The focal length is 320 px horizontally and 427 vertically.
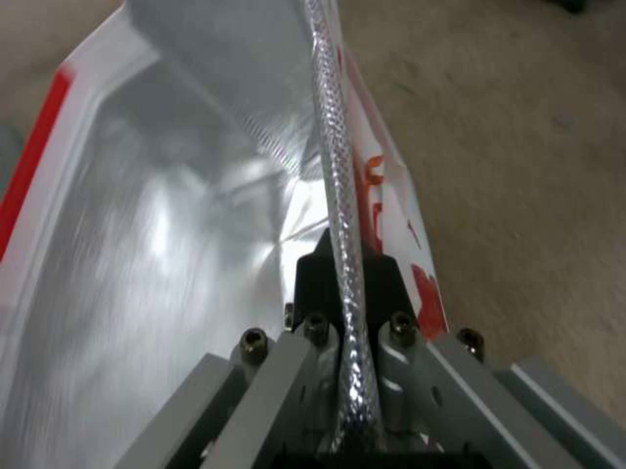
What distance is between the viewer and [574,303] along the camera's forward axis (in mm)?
410

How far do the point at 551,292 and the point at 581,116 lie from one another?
12.25 inches

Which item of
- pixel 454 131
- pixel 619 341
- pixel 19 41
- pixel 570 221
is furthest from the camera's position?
pixel 19 41

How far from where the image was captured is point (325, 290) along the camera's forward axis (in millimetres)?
110

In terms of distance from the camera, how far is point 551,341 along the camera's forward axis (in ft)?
1.277

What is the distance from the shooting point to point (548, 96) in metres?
0.587

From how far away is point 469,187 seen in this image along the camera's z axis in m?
0.503

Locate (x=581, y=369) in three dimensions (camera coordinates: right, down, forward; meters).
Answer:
(0.325, 0.118, 0.373)

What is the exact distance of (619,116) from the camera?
55.9cm

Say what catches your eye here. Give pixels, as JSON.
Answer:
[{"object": "bag", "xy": [163, 215]}]

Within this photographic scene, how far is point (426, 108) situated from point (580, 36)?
38.8 centimetres

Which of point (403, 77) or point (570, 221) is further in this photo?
point (403, 77)

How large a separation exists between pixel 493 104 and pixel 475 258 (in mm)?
273

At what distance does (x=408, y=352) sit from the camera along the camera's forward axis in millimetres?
91

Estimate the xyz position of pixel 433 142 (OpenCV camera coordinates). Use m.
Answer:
(0.214, -0.126, 0.549)

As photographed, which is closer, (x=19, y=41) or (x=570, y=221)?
(x=570, y=221)

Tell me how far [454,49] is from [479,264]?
396 mm

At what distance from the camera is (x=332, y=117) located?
0.118m
